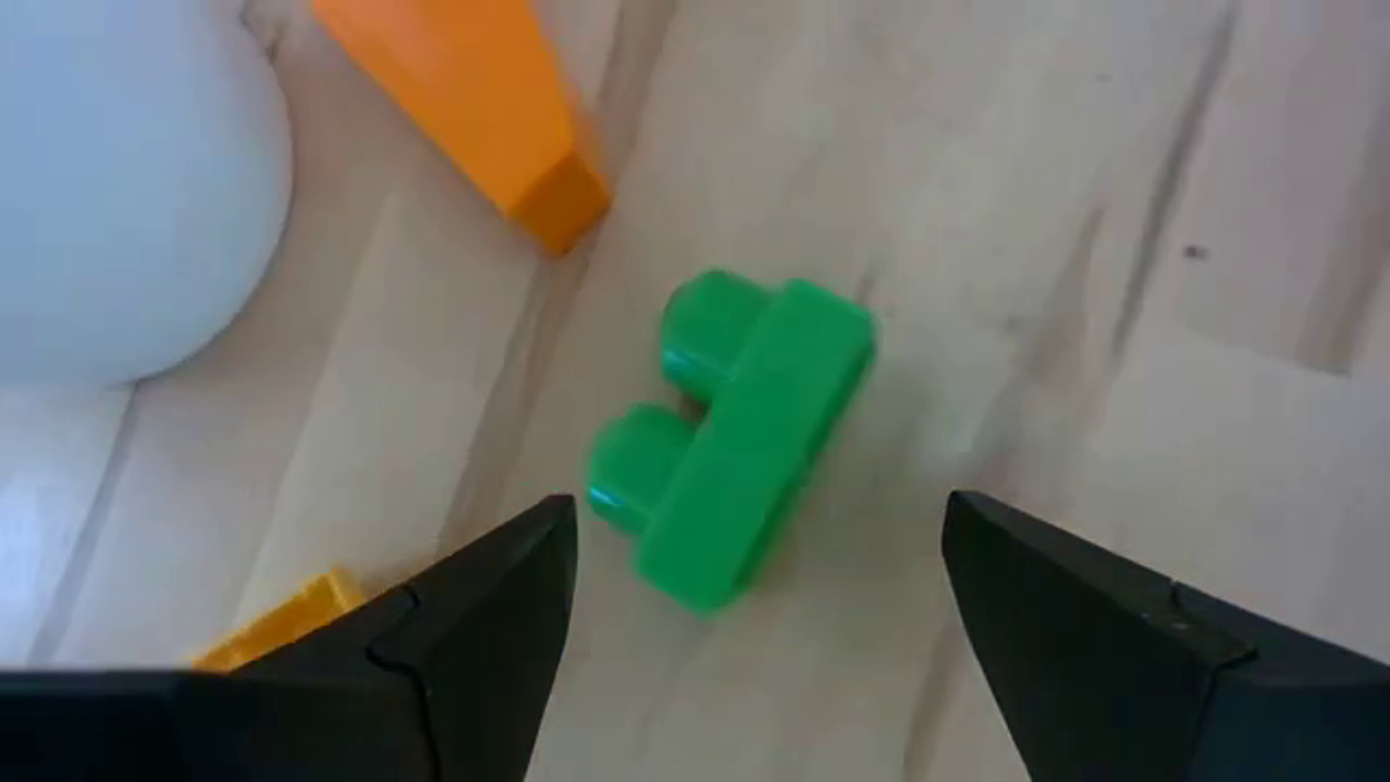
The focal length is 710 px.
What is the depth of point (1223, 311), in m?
0.147
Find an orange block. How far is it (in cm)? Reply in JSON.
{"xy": [457, 55], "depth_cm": 14.0}
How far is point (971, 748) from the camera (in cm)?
14.9
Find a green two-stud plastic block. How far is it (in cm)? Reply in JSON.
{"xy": [765, 348], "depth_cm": 12.9}
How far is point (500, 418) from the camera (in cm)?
16.8
